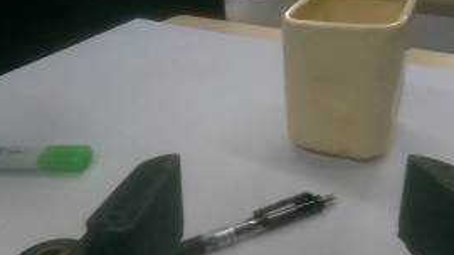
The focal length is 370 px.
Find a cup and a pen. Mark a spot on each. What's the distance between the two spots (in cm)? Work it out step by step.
Cup: at (342, 106), depth ≈ 26.5 cm
Pen: at (306, 203), depth ≈ 24.8 cm
Difference in the image plane ≈ 7.4 cm
Depth difference = 26.5 − 24.8 = 1.7 cm
Distance = √(difference in the image plane² + depth difference²) = √(7.4² + 1.7²) = 7.6 cm
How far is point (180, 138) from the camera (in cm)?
34.2
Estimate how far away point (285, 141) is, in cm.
32.3
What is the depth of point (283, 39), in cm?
26.0
